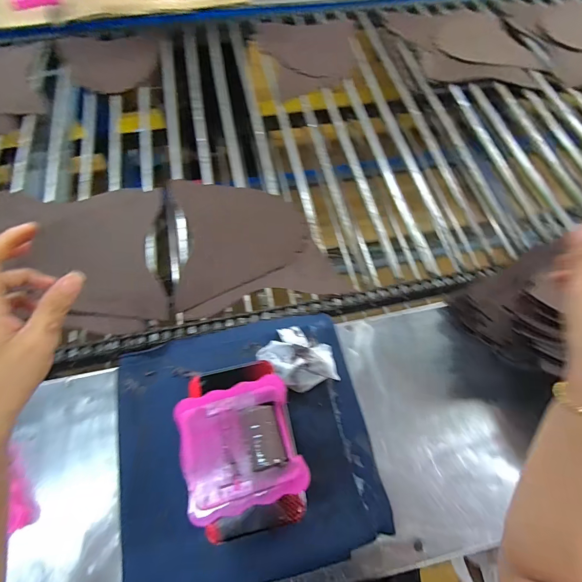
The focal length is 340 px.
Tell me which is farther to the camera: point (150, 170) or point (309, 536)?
point (150, 170)

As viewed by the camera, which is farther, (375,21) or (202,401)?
(375,21)

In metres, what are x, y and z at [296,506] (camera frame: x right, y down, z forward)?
(0.005, 0.206, 0.322)

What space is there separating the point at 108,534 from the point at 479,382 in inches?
19.77

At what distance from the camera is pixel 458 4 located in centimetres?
91.4

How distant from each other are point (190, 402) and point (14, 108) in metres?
0.981

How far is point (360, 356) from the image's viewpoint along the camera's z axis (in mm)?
485

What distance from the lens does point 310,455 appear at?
1.399 feet

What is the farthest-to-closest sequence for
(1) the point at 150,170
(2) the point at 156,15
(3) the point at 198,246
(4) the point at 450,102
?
(2) the point at 156,15
(4) the point at 450,102
(1) the point at 150,170
(3) the point at 198,246

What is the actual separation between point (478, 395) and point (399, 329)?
0.136 m

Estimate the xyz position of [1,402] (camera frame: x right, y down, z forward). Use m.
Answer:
(-0.192, 0.074, 0.225)

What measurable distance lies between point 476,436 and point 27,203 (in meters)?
0.802

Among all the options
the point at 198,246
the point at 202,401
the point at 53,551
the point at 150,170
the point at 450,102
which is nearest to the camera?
the point at 202,401

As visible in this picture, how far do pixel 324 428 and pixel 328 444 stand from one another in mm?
20

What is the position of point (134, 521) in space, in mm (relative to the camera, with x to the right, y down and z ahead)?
(-182, 268, 394)

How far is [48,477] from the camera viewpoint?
41.2 cm

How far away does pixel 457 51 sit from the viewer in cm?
82.6

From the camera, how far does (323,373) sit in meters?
0.455

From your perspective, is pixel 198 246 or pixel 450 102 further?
pixel 450 102

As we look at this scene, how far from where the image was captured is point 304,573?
0.374 metres

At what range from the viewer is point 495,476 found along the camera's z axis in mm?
425

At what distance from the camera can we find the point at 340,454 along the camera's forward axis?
42.8cm

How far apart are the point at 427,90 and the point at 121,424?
34.60 inches
